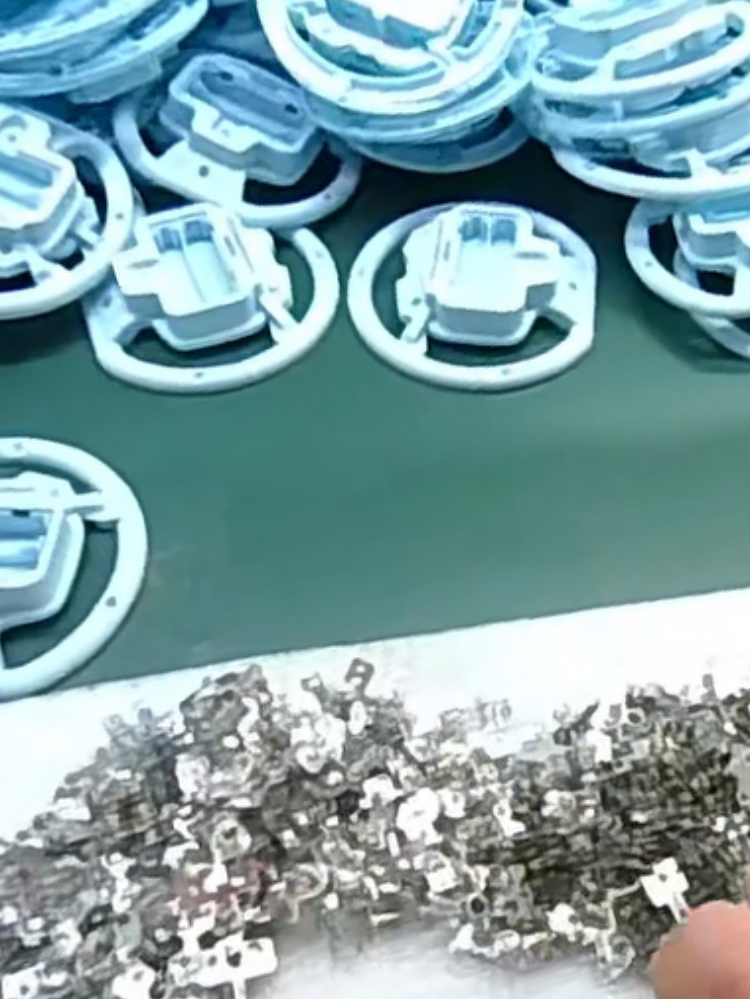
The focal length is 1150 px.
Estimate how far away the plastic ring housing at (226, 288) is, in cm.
44.6
